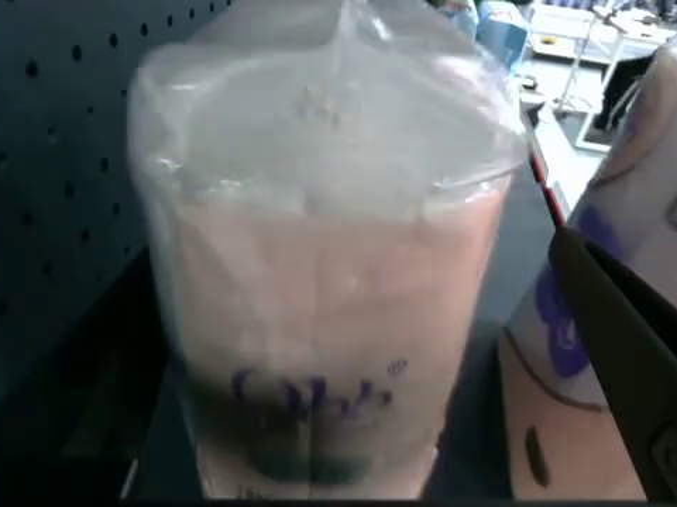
(1) Can you tell how far the point at x=498, y=341 is from the camera?
a) 7 cm
b) 30 cm
c) 15 cm
Solution: b
(2) Which has the larger distance to the camera, the point at x=494, y=404 or the point at x=116, y=240?
a) the point at x=116, y=240
b) the point at x=494, y=404
Solution: b
(3) Find the distance between the point at x=662, y=451 and the camera.
a) 2 cm
b) 1 cm
c) 4 cm
d) 8 cm
Solution: d
(4) I'm checking: the point at x=672, y=210 further than 6.1 cm from the camera?
a) No
b) Yes
Solution: b
(5) Could you work out the distance between the point at x=498, y=341 and the point at x=604, y=304?
a) 5 cm
b) 10 cm
c) 21 cm
d) 43 cm
Solution: c
(6) closer one? the point at x=112, y=97 / the point at x=604, y=304
a) the point at x=604, y=304
b) the point at x=112, y=97
Solution: a
(7) Between the point at x=662, y=451 and the point at x=112, y=97, how far is it?
a) 14 cm
b) 23 cm
Solution: b
(8) Measure how far the point at x=672, y=210 and the point at x=116, y=240 are from each other.
a) 23 cm
b) 13 cm
Solution: a
